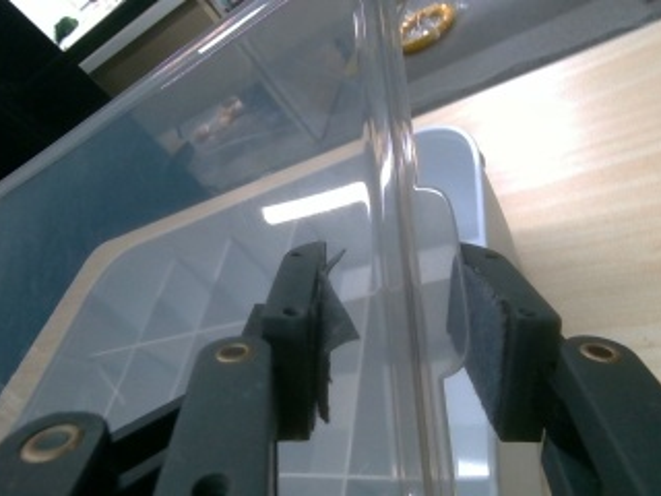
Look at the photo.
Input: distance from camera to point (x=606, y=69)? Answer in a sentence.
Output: It's about 28.4 centimeters away.
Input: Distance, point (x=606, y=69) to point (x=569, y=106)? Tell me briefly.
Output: Around 3.5 centimeters.
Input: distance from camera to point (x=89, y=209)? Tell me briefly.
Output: Somewhere near 23.8 centimeters.
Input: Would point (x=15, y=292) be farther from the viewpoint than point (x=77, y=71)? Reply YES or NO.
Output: NO
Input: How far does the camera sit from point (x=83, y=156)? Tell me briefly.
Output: About 23.2 centimeters from the camera.
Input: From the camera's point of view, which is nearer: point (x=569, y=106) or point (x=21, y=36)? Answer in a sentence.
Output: Pretty sure it's point (x=569, y=106).
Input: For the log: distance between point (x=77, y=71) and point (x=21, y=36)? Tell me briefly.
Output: Best guess: 17.0 centimeters.
